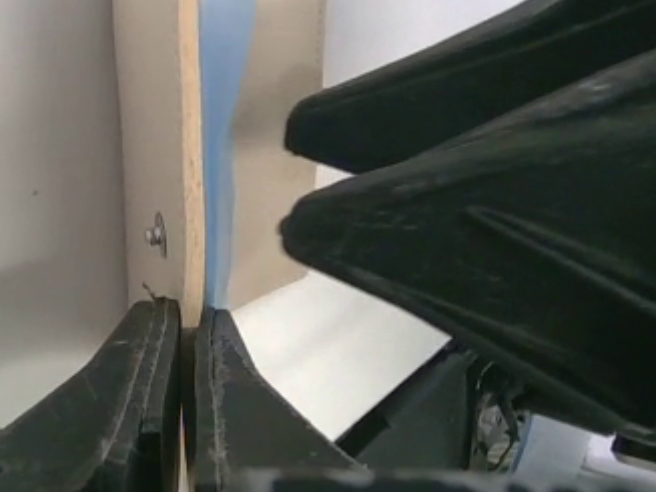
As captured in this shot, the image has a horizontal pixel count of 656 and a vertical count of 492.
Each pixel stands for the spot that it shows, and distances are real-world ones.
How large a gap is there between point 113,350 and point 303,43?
152 millimetres

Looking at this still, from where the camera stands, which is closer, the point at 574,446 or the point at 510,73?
the point at 510,73

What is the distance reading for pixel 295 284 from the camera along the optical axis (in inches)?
10.98

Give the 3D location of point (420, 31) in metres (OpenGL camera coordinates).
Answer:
(0.037, 0.087, -0.323)

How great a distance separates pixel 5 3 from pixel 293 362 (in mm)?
177

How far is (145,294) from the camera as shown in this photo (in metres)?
0.168

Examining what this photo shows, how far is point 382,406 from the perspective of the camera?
14.95 inches

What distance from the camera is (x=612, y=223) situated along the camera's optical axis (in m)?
0.152

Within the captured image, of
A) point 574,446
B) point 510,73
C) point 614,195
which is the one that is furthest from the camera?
point 574,446

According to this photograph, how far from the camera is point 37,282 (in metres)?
0.174

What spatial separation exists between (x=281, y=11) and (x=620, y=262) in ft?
0.397

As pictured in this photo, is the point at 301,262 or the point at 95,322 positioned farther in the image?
the point at 95,322

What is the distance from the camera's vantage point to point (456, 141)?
15.6 cm

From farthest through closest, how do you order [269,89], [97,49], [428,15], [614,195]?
[428,15], [269,89], [97,49], [614,195]

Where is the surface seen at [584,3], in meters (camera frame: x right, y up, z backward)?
(0.062, 0.059, -0.198)

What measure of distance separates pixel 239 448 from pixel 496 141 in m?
0.092

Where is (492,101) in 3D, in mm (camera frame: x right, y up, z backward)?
(41, 37, -206)

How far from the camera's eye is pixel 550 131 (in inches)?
5.87

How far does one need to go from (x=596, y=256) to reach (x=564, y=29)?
7.1 cm

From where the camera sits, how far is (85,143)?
0.178m

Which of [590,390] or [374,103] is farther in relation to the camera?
[374,103]

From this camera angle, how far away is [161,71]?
141 millimetres
